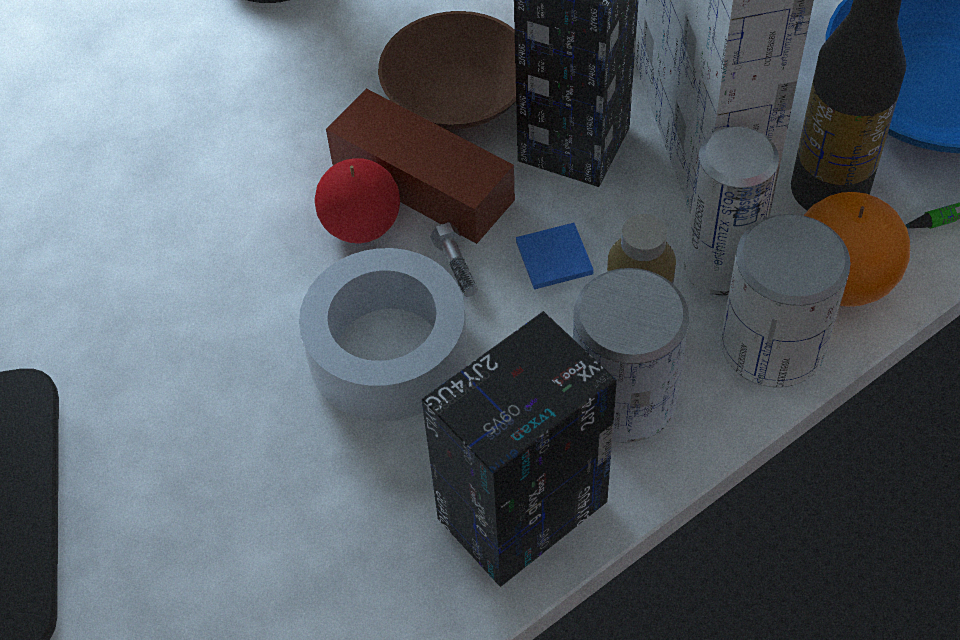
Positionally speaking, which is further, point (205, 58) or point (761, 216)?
point (205, 58)

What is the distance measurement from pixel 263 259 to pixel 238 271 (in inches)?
0.83

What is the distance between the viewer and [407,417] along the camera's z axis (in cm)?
102.8

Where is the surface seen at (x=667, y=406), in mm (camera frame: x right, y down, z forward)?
(126, 58, 989)

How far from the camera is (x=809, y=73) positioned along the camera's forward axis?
119.7cm

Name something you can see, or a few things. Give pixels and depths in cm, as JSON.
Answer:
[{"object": "bolt", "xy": [454, 256], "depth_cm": 108.8}, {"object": "bowl", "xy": [451, 68], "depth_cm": 120.9}]

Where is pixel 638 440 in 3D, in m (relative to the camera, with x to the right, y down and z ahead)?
(0.109, 0.083, 1.007)

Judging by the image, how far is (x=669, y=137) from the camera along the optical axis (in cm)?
113.8

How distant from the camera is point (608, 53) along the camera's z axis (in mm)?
1024

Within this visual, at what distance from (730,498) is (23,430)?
42.27 inches

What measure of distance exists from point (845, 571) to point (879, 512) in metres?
0.10

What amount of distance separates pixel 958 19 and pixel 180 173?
0.64m

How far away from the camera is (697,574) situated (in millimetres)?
1817

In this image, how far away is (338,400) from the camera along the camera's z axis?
40.30 inches

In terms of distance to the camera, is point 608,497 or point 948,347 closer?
point 608,497

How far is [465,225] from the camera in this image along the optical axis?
110.2 centimetres

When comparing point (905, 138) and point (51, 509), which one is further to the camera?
point (905, 138)

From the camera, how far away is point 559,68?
104.8cm
